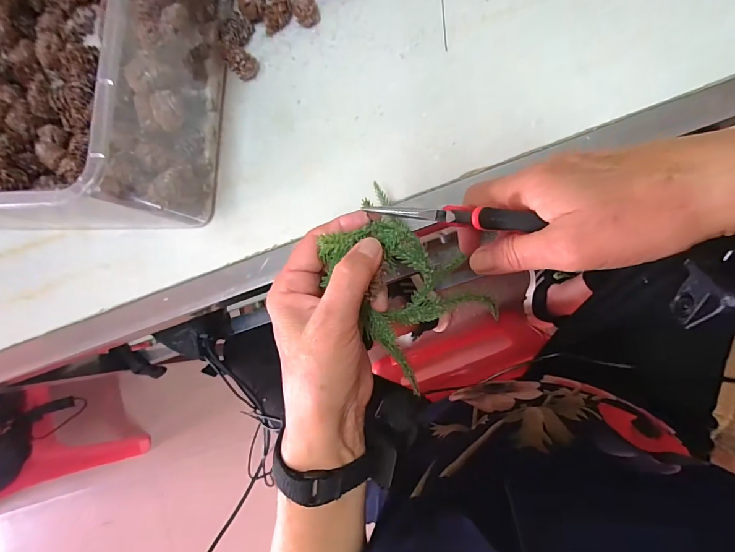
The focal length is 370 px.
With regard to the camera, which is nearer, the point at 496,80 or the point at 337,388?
the point at 337,388

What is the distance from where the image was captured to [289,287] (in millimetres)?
223

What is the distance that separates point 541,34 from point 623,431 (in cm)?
33.4

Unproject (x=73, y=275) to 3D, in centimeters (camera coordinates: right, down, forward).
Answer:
(-31.3, -0.1, 39.5)

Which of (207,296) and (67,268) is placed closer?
(207,296)

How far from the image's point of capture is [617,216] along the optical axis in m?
0.156

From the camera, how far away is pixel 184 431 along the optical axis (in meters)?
1.264

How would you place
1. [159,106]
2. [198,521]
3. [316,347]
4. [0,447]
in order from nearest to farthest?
1. [316,347]
2. [159,106]
3. [0,447]
4. [198,521]

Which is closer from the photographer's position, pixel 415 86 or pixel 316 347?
pixel 316 347

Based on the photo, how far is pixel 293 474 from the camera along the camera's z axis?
0.716 ft

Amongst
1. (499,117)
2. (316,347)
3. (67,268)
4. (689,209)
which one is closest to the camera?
(689,209)

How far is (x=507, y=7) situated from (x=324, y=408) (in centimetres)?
36.3

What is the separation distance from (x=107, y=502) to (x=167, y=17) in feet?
4.635

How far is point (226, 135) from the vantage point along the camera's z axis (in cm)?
35.9

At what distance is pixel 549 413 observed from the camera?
0.298m

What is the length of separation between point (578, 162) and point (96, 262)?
43.2 centimetres

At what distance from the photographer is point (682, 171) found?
0.147m

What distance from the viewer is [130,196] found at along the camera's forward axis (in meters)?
0.290

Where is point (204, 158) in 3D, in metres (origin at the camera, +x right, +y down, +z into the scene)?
(-0.147, -0.106, 0.335)

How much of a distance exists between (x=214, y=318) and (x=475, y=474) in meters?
0.382

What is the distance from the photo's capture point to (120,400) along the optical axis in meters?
1.218

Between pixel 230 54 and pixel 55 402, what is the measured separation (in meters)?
0.954

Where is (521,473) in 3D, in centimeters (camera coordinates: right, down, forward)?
(10.2, 13.1, 24.8)
